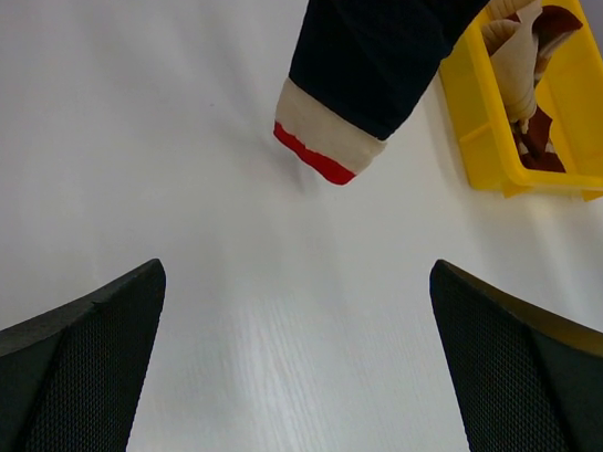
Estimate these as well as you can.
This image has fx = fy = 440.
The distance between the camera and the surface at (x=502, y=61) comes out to 40 centimeters.
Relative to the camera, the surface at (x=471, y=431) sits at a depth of 12 centimeters.
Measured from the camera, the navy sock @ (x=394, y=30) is 19 centimeters away.
